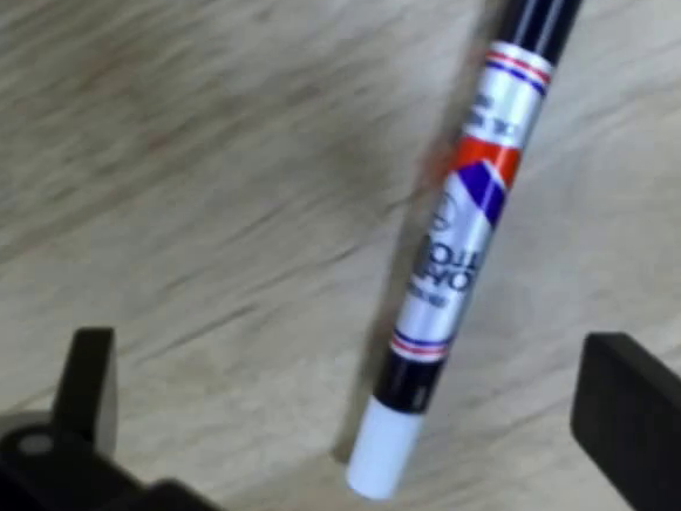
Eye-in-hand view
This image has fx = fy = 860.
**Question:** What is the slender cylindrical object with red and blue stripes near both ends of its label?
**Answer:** It appears to be a marker pen.

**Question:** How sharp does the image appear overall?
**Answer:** The image appears soft and somewhat blurry, with fine details difficult to discern.

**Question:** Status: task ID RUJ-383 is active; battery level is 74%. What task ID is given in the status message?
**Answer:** RUJ-383

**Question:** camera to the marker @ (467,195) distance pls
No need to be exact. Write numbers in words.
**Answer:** twenty-two centimetres

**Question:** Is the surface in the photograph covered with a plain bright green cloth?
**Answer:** No, the surface is pale and beige with a wood-like grain.

